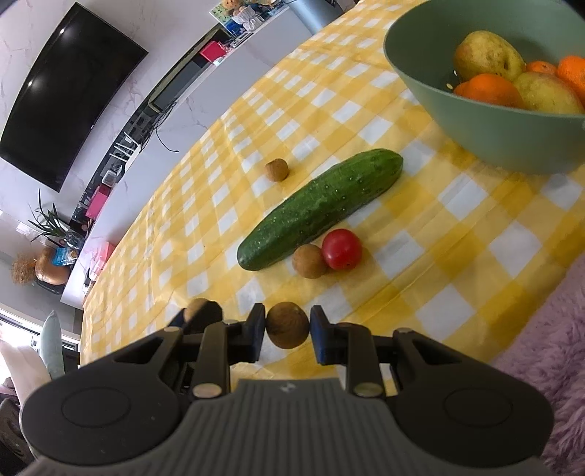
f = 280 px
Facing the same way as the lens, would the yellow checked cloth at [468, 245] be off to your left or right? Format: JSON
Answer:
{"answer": "right"}
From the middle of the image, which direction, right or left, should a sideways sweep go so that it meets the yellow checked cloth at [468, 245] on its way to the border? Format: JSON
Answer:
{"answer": "right"}
